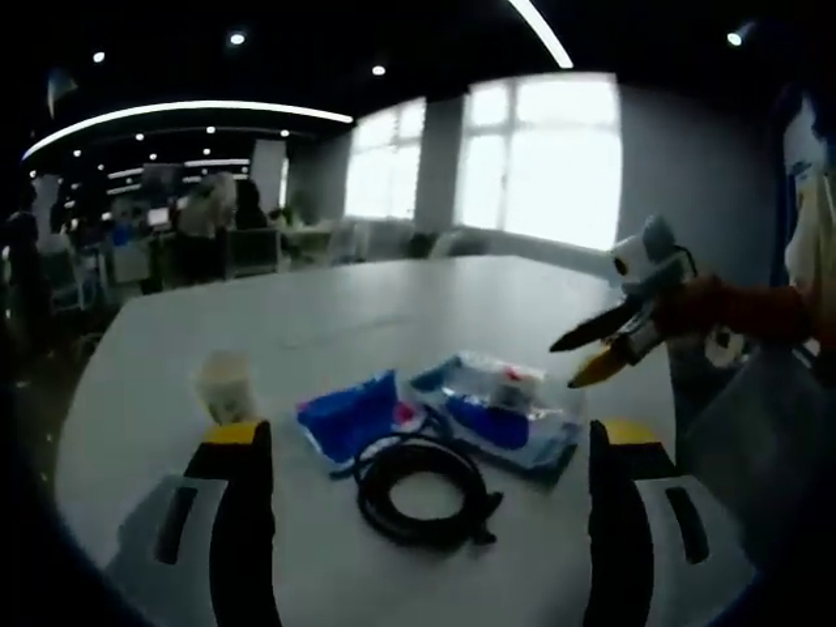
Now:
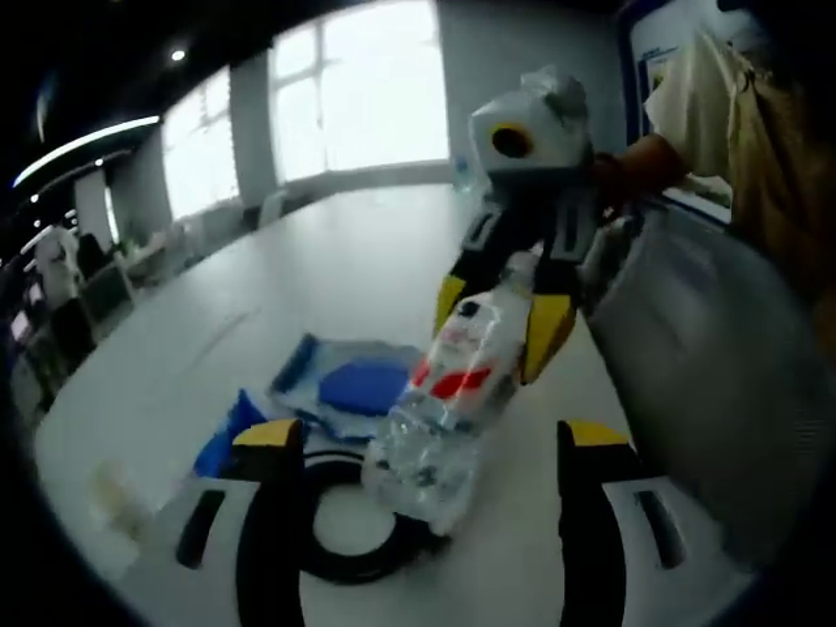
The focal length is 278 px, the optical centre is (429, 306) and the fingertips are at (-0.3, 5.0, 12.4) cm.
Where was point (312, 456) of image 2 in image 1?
[417, 438]
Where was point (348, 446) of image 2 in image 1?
[453, 443]
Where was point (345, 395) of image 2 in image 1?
[466, 409]
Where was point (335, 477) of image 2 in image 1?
[432, 465]
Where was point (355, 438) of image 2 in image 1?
[464, 442]
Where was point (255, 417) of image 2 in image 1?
[389, 394]
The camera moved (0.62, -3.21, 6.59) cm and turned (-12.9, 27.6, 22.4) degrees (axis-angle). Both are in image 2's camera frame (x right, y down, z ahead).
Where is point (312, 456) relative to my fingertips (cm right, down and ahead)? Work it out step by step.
In image 1: (417, 438)
Lens distortion: too large to triangulate
Depth by eye: about 18.3 cm
Right of the camera: about -9.2 cm
Down from the camera: about 11.9 cm
Offset = (right, down, depth) - fingertips = (-9.2, 11.9, 18.3) - (-0.3, 5.0, 12.4) = (-8.9, 6.9, 5.9) cm
Between the fingers? no
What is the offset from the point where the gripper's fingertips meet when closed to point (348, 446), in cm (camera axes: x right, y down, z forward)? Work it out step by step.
In image 1: (453, 443)
Lens distortion: too large to triangulate
Depth by eye: about 21.1 cm
Right of the camera: about -7.0 cm
Down from the camera: about 12.0 cm
Offset = (right, down, depth) - fingertips = (-7.0, 12.0, 21.1) - (-0.3, 5.0, 12.4) = (-6.7, 7.0, 8.7) cm
Between the fingers? no
